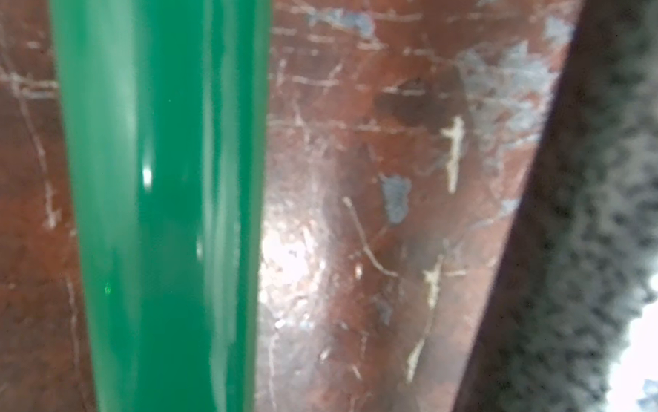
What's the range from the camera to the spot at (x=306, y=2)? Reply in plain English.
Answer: 7.1 centimetres.
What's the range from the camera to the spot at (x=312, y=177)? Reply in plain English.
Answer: 8.3 centimetres.
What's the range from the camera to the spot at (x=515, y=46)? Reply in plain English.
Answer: 8.9 centimetres.
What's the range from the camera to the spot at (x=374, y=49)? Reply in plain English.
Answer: 7.9 centimetres.
